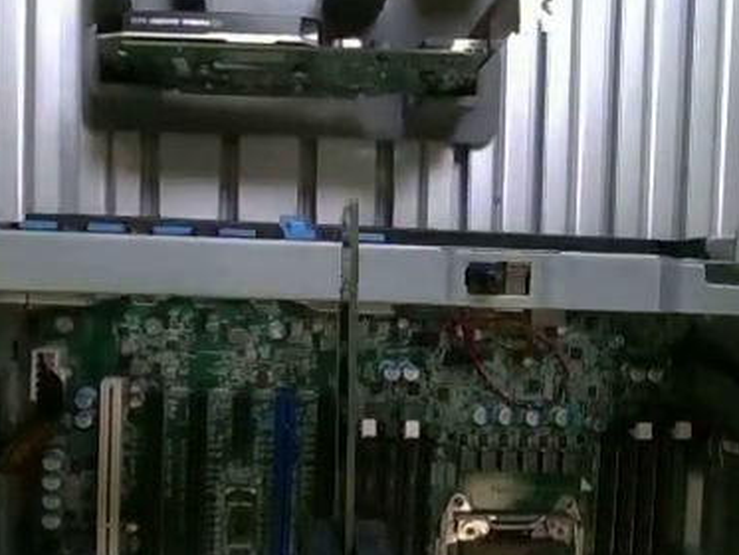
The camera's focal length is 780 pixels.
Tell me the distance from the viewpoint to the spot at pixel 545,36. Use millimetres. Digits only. 424
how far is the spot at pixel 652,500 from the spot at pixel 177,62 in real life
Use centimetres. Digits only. 31.3
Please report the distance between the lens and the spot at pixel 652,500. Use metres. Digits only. 0.407
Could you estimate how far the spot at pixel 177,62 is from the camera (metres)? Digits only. 0.326
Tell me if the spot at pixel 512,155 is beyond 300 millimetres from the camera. yes
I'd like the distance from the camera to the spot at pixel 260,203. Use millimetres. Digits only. 393
